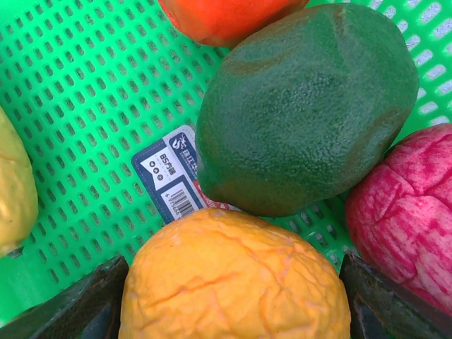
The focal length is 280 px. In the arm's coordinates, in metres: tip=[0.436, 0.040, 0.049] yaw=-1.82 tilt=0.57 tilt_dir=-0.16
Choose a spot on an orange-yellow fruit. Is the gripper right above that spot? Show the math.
Orange-yellow fruit: at (233, 276)
Spot straight below the gripper: (234, 270)
Error right in the picture ≈ 0.001 m
Error up in the picture ≈ 0.004 m
Picture right, in the arm's axes = (cos(yaw), sin(yaw)) = (cos(-1.82), sin(-1.82)) = (-0.247, -0.969)
Picture up, in the arm's axes = (-sin(yaw), cos(yaw)) = (0.969, -0.247)
Move = error right * picture right + error up * picture up = 0.001 * (-0.247, -0.969) + 0.004 * (0.969, -0.247) = (0.004, -0.002) m
Target = tip + move = (0.436, 0.040) + (0.004, -0.002) = (0.440, 0.038) m
Length of the move = sqrt(0.004^2 + (-0.002)^2) = 0.004 m
Lined up (within 0.02 m)? 0.004 < 0.02, so yes
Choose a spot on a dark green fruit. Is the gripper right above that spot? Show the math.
Dark green fruit: at (307, 106)
Spot straight below the gripper: (234, 270)
Error right in the picture ≈ 0.022 m
Error up in the picture ≈ 0.049 m
Picture right, in the arm's axes = (cos(yaw), sin(yaw)) = (cos(-1.82), sin(-1.82)) = (-0.247, -0.969)
Picture up, in the arm's axes = (-sin(yaw), cos(yaw)) = (0.969, -0.247)
Move = error right * picture right + error up * picture up = 0.022 * (-0.247, -0.969) + 0.049 * (0.969, -0.247) = (0.042, -0.033) m
Target = tip + move = (0.436, 0.040) + (0.042, -0.033) = (0.478, 0.007) m
Length of the move = sqrt(0.042^2 + (-0.033)^2) = 0.053 m
Lined up (within 0.02 m)? 0.053 >= 0.02, so no
